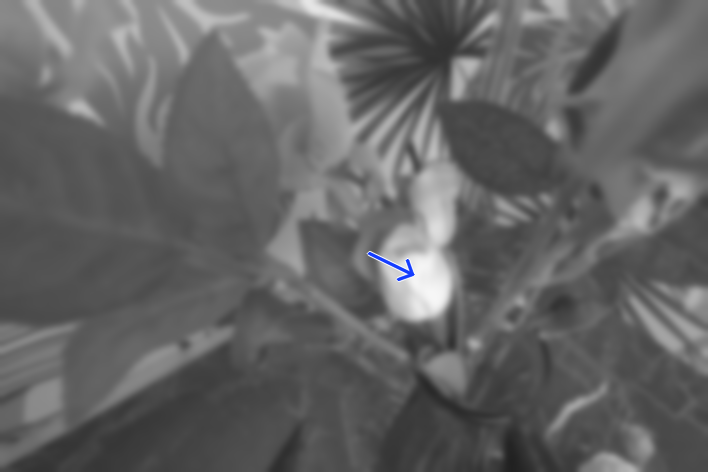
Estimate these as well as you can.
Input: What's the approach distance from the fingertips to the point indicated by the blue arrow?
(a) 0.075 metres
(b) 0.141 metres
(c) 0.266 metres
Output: (a)
